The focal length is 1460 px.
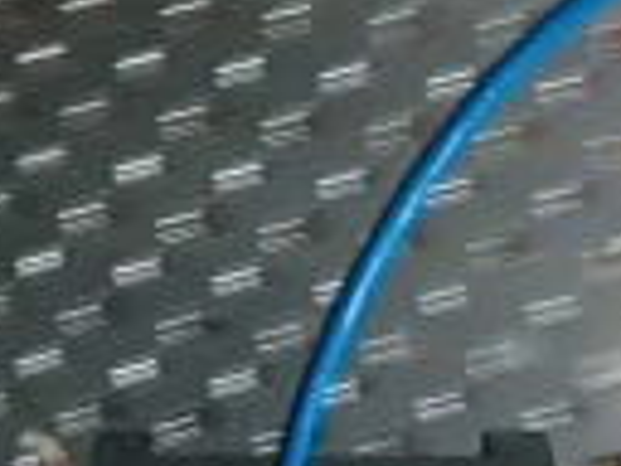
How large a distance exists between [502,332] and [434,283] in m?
0.01

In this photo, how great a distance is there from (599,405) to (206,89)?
0.09 m

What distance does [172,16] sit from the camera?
280 mm

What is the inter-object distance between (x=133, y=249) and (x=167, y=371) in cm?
2.4

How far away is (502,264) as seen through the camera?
268mm

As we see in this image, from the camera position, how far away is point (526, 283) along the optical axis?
267 millimetres

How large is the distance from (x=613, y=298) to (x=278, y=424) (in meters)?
0.07

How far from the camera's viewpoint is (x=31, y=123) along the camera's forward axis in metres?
0.29

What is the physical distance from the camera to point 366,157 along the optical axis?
0.896 ft

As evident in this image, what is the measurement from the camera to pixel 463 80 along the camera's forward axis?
27.0 centimetres

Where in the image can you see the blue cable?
(516, 65)

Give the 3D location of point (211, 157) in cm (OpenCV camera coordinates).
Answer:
(-1.9, -1.4, 27.9)

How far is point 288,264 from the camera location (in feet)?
0.91

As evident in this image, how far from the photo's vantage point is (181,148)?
0.28 metres

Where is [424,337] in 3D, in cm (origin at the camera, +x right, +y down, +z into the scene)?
(2.1, 1.9, 27.1)
